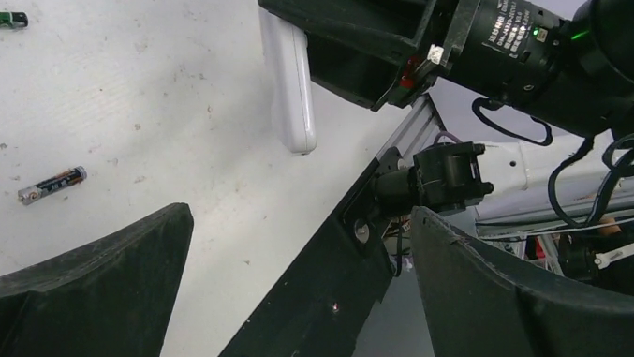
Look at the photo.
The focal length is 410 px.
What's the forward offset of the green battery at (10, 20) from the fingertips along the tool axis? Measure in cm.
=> Approx. 17.0 cm.
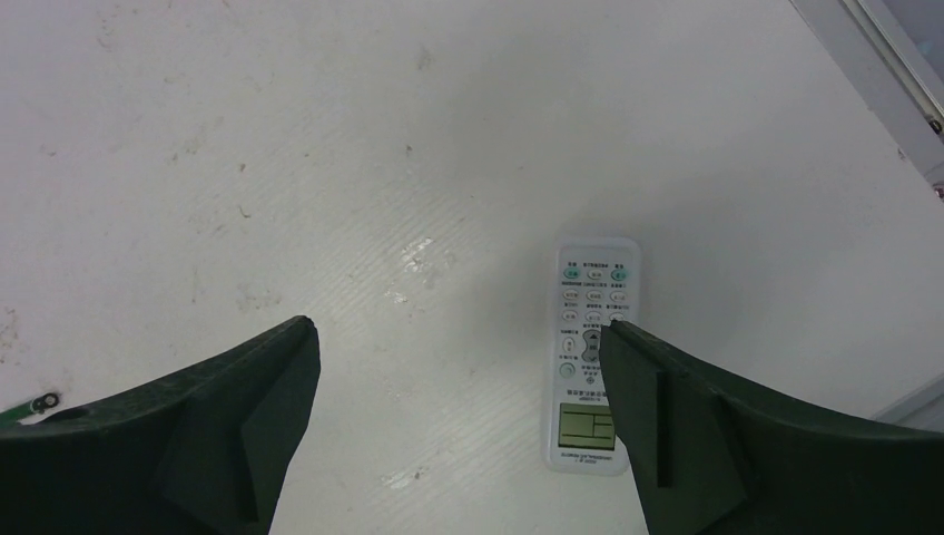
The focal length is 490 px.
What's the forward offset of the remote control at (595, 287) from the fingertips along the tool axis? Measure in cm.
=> Approx. 7.9 cm.
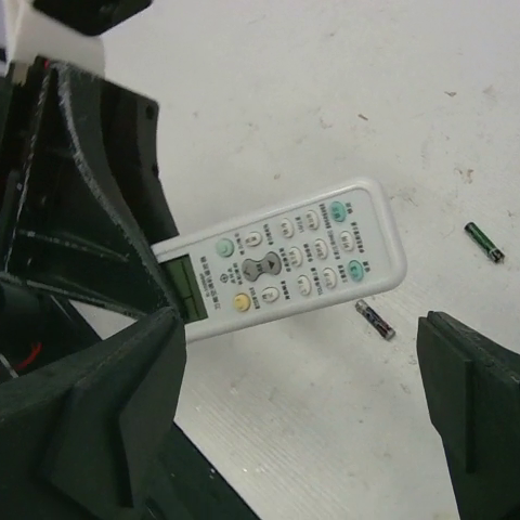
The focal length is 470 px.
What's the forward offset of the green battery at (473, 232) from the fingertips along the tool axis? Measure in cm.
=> Approx. 20.6 cm.
